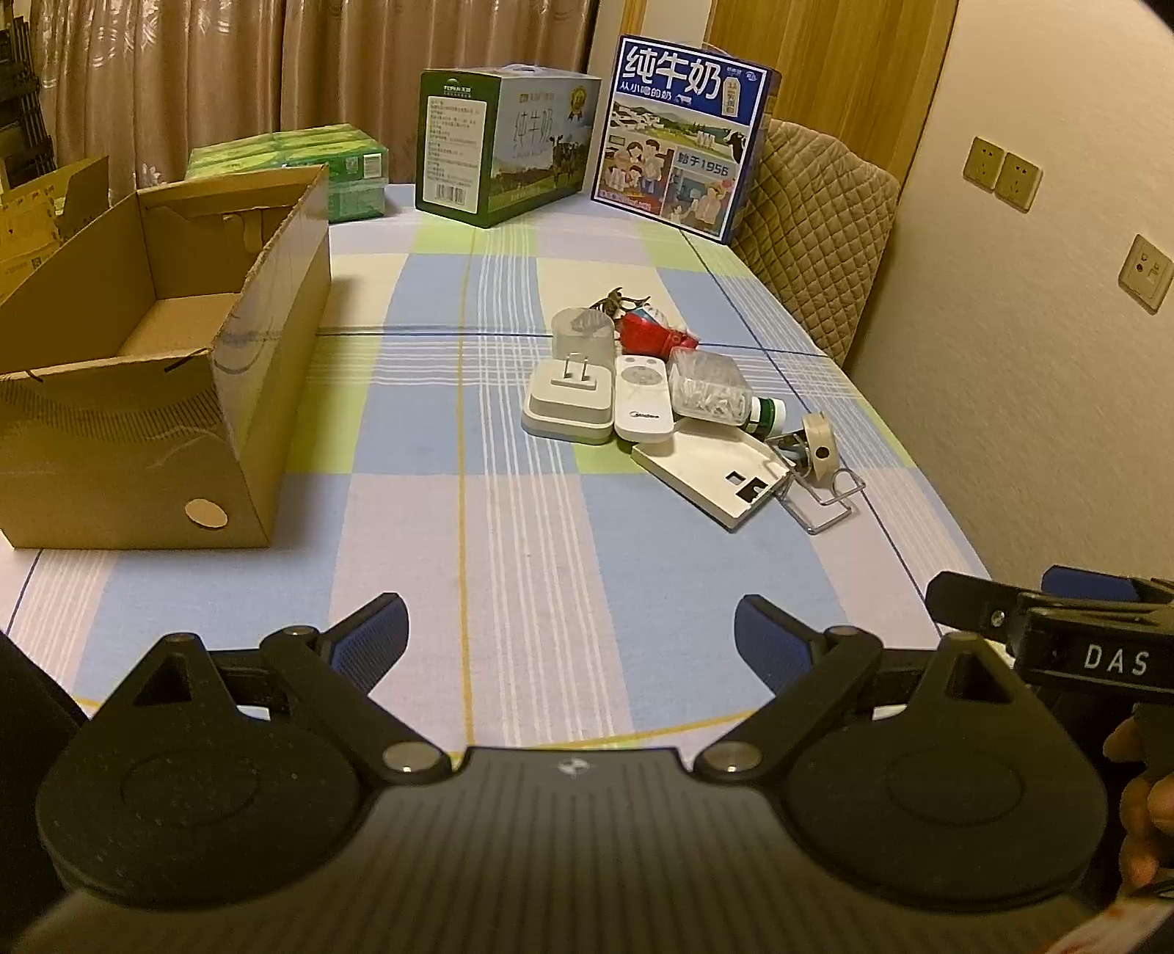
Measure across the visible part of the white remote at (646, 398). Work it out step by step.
Actual size ≈ 4.2 cm
Endpoints: (614, 398), (670, 398)
Size in the image = 670 − 614 = 56 px
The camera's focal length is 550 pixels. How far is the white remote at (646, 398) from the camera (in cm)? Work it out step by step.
Distance from the camera = focal length × actual size / size in the image = 550 × 4.2 / 56 = 41.2 cm
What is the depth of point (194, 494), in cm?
23.1
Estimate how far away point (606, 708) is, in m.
0.243
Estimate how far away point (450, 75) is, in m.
0.533
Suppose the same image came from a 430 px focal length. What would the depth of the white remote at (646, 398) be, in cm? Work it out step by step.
Distance from the camera = focal length × actual size / size in the image = 430 × 4.2 / 56 = 32.2 cm
